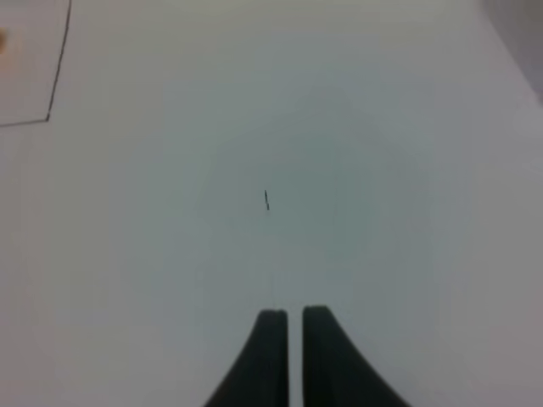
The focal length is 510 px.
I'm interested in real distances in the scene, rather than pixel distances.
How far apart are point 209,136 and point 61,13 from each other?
292 millimetres

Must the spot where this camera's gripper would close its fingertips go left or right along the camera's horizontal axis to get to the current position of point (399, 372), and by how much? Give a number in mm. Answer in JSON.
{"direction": "right", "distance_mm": 81}

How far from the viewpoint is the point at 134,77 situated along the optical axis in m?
0.544

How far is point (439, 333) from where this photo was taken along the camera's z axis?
1.166 ft

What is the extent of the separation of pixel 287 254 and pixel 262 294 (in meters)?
0.039

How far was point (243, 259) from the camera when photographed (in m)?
0.399

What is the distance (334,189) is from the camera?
1.439 ft

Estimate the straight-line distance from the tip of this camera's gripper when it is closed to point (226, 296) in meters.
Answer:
0.266

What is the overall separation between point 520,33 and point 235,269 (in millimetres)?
394

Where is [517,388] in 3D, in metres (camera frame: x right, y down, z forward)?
(0.159, 0.117, 0.330)

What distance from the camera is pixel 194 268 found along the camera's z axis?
397 millimetres

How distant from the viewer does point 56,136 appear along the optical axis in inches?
19.46

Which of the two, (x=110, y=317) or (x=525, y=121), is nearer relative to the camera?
(x=110, y=317)

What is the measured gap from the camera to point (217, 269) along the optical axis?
396 millimetres

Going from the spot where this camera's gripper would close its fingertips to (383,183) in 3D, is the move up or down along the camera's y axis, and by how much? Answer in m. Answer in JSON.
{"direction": "up", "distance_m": 0.051}

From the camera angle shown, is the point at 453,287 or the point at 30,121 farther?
the point at 30,121

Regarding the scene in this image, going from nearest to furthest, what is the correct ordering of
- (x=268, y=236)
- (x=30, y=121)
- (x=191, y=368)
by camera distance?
1. (x=191, y=368)
2. (x=268, y=236)
3. (x=30, y=121)

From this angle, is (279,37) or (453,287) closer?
(453,287)

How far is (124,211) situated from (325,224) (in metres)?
0.170

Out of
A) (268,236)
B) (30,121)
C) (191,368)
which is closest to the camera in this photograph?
(191,368)

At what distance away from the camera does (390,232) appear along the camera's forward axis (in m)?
0.409

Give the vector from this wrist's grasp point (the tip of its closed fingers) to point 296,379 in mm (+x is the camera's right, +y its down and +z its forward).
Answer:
(13, 85, 224)

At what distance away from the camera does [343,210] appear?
42.4cm

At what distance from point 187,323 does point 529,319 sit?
9.45 inches

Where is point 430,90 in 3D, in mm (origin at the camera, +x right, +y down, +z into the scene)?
(159, -115, 509)

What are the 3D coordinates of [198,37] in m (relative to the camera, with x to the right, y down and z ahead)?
(-0.080, -0.191, 0.582)

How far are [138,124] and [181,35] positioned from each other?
0.479 feet
